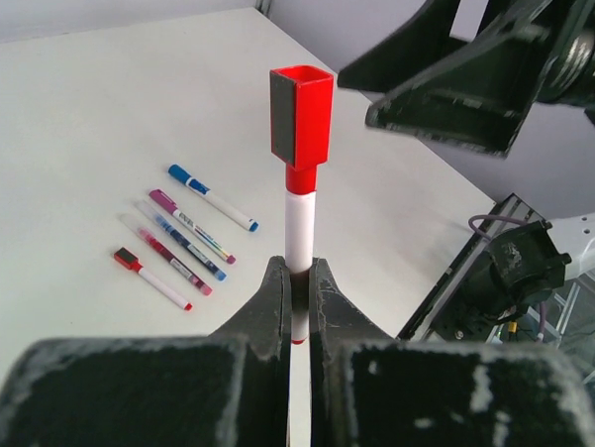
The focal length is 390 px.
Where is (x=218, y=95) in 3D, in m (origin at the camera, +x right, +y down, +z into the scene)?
(-0.136, -0.219, 0.659)

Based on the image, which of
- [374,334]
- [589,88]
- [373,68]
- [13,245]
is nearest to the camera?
[374,334]

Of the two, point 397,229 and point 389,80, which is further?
point 397,229

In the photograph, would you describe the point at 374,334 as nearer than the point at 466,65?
Yes

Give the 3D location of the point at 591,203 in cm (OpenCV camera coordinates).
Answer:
(53.4, -3.6, 68.1)

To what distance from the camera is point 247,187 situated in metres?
0.556

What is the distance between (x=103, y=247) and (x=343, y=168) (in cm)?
38.3

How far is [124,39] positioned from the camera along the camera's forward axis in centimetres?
67.3

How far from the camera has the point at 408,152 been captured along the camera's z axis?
739mm

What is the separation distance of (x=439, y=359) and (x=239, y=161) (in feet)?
1.863

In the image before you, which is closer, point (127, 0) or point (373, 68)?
point (373, 68)

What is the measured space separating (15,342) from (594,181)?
863 millimetres

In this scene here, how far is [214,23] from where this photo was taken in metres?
0.797

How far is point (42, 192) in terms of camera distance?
0.453 meters

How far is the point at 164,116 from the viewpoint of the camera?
0.590 meters

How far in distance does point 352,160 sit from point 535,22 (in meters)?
0.491

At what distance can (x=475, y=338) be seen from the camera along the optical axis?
51.3 cm

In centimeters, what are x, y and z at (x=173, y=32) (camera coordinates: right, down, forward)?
(-23.7, -36.6, 73.4)

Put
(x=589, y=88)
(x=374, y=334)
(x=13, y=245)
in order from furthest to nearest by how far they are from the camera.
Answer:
(x=13, y=245) > (x=589, y=88) > (x=374, y=334)

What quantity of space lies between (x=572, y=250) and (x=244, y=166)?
1.441ft

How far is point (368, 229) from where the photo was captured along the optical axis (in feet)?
1.919

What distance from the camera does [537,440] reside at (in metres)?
0.030

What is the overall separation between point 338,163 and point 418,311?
275mm
